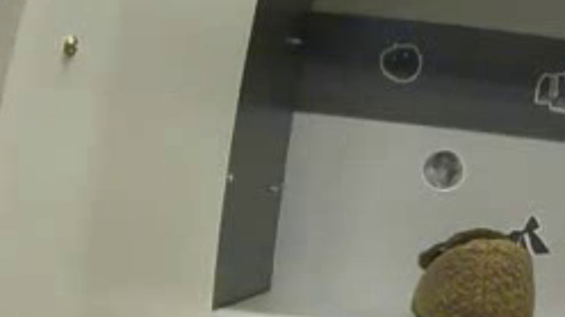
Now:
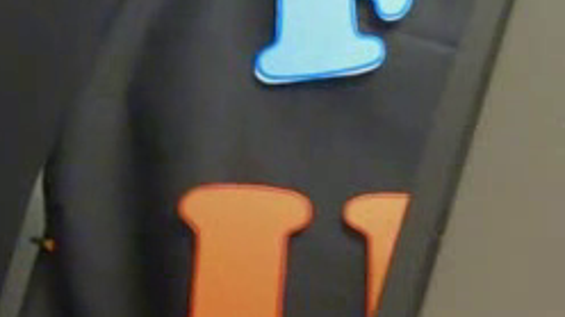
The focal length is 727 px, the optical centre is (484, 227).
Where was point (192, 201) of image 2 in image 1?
hidden
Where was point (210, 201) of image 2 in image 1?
hidden
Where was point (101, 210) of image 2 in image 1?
hidden
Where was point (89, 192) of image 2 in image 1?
hidden
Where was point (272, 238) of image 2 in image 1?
hidden
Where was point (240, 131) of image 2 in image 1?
hidden
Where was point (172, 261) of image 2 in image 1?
hidden
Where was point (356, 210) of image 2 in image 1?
hidden
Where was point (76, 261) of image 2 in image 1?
hidden
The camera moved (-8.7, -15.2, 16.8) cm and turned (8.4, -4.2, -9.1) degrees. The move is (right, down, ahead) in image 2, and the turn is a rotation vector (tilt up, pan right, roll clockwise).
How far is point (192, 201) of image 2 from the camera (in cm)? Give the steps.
Same point in image 1: hidden, so can't triangulate
Depth ~ 84.2 cm
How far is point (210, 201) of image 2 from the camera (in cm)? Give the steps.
Same point in image 1: hidden, so can't triangulate
Depth ~ 84.5 cm
